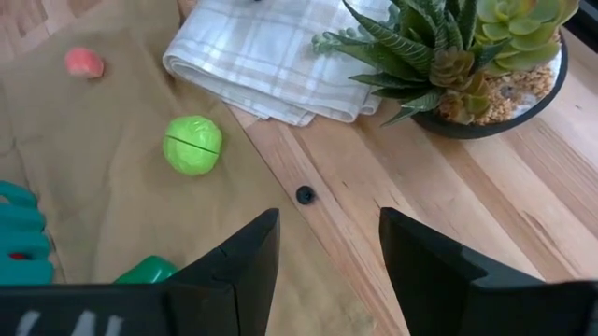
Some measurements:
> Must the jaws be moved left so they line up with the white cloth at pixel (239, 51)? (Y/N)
Y
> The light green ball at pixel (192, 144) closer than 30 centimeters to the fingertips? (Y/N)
Y
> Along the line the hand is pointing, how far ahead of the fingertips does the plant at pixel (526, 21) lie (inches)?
Along the tool axis, the plant at pixel (526, 21) sits beyond the tool tip by 3.7 inches.
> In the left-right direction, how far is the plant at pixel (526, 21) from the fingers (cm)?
To line the gripper up with the plant at pixel (526, 21), it needs to move 11.6 centimeters right.
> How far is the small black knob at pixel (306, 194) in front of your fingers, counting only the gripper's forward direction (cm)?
The small black knob at pixel (306, 194) lies ahead of the gripper tips, along the gripper axis, by 13.2 centimeters.
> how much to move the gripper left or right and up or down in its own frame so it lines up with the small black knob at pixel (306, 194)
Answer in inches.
The alignment correction needed for the small black knob at pixel (306, 194) in the tool frame is 0.3 inches left and 2.1 inches down.
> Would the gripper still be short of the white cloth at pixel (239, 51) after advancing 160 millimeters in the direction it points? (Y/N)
Y
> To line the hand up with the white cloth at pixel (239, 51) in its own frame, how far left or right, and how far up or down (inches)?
The sideways and vertical offset from the gripper's axis to the white cloth at pixel (239, 51) is 2.7 inches left and 2.3 inches up.
